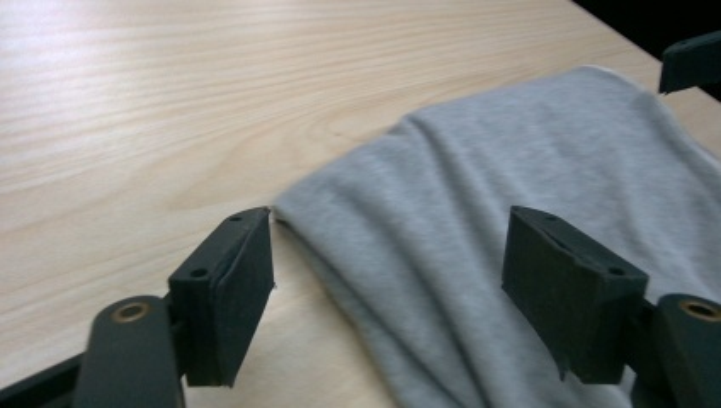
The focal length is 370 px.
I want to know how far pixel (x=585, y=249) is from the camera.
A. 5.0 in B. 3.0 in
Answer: B. 3.0 in
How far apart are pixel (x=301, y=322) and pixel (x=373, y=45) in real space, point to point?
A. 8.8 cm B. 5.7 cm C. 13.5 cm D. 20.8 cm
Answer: D. 20.8 cm
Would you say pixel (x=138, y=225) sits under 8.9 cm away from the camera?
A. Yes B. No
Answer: B. No
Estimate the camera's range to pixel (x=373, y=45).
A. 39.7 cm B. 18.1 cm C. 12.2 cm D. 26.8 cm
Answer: D. 26.8 cm
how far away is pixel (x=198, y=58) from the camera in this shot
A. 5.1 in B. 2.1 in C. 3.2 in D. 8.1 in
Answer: D. 8.1 in
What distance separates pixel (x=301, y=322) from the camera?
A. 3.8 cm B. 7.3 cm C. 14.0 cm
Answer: C. 14.0 cm
